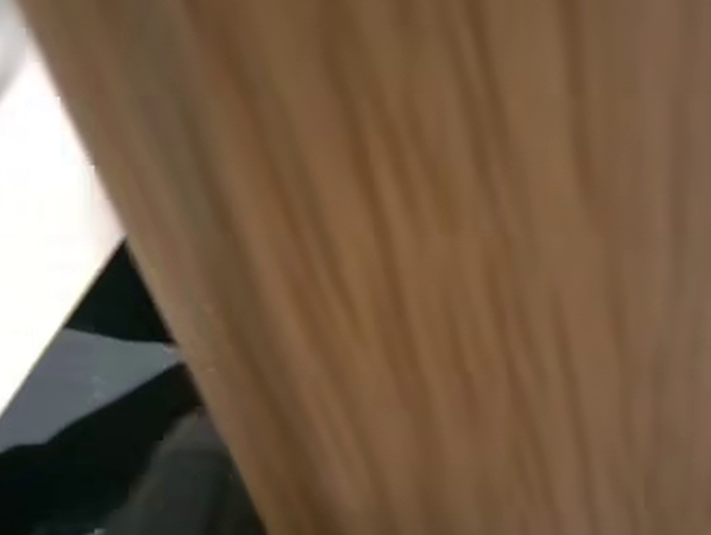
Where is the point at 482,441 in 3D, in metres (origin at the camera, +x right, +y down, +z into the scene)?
(0.009, 0.012, 0.057)

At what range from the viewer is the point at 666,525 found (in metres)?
0.06

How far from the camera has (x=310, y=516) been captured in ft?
0.20

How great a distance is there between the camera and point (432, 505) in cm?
5.9

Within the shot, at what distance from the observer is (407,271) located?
5.3cm

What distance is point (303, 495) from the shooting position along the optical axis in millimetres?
60

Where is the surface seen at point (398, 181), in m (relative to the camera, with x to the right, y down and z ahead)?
(0.003, -0.005, 0.052)

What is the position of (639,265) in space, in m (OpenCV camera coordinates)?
(0.017, 0.000, 0.052)

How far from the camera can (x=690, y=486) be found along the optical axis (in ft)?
0.18

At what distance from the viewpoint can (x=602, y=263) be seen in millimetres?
52

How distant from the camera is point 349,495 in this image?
0.195 ft

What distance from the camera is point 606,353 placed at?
54mm
